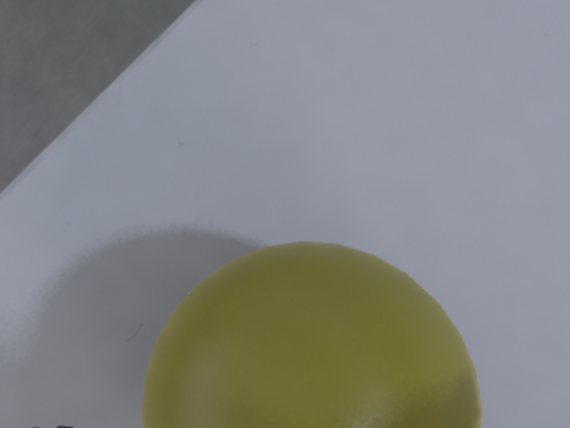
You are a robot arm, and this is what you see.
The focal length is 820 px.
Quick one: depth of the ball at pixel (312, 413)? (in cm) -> 14.1 cm.
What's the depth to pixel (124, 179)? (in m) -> 0.211 m.
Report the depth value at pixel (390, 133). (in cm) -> 22.2 cm.
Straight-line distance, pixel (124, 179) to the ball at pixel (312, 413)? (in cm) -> 9.5 cm.
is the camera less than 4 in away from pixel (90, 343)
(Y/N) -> N.
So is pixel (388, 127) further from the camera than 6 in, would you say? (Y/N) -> Y.
